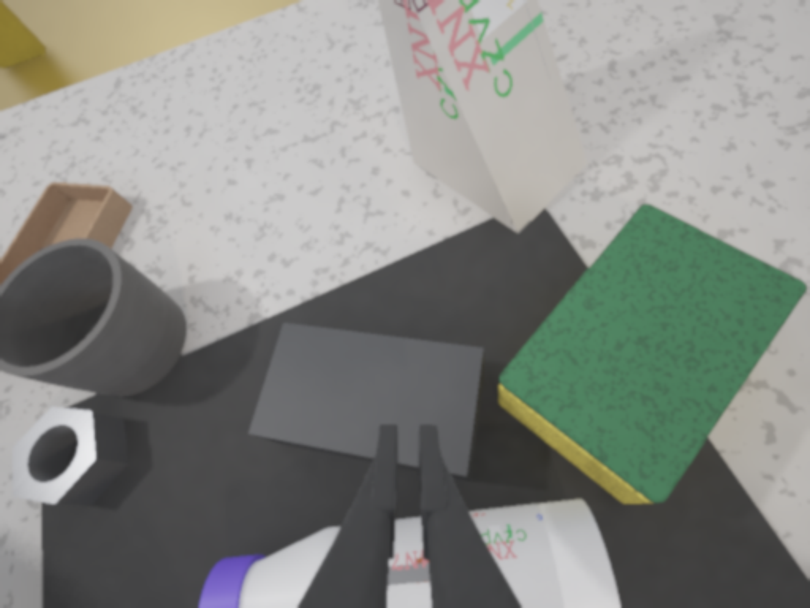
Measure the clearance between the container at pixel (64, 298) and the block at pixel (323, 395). 7 centimeters.
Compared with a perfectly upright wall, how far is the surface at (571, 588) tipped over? 87°.
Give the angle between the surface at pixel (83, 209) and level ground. 0°.
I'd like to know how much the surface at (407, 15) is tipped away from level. 89°.
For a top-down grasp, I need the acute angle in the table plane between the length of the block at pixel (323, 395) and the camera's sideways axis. 11°.
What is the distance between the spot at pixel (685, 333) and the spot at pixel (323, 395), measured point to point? 13 centimeters.
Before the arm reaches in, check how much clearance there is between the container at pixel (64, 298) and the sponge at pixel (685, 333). 16 centimeters.
